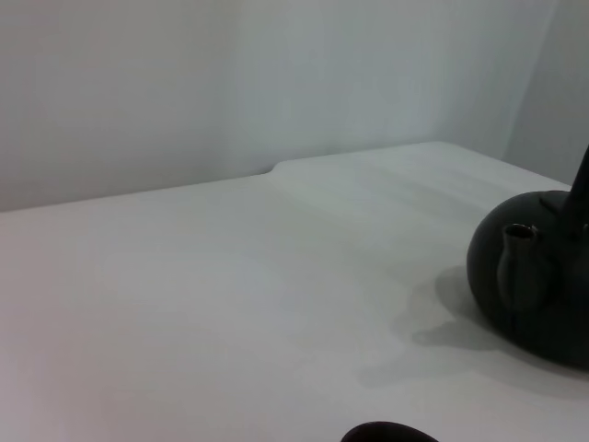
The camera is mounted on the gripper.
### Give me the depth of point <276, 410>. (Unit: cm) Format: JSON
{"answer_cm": 26.2}

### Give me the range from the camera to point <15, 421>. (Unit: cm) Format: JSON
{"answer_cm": 23.1}

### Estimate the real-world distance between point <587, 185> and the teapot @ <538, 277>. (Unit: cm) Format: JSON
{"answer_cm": 6.1}

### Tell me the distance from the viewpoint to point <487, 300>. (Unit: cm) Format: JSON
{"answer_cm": 34.9}

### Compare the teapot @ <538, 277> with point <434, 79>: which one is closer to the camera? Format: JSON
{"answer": "teapot @ <538, 277>"}

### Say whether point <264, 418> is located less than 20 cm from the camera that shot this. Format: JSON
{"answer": false}

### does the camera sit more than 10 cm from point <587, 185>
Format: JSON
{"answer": true}

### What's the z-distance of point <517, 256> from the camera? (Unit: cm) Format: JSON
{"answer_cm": 28.7}

